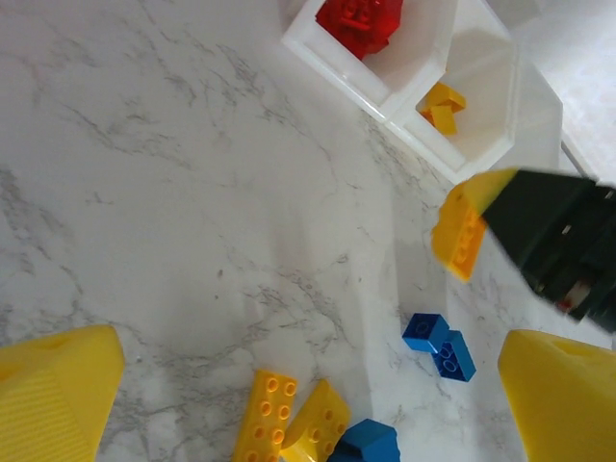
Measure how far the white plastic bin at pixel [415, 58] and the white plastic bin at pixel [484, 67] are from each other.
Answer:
16.0 cm.
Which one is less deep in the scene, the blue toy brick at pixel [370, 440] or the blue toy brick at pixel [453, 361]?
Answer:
The blue toy brick at pixel [370, 440].
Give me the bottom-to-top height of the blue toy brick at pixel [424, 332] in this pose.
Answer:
3.2 cm.
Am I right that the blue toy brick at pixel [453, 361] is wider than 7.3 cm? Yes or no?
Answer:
No.
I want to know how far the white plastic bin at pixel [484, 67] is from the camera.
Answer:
44.8 cm.
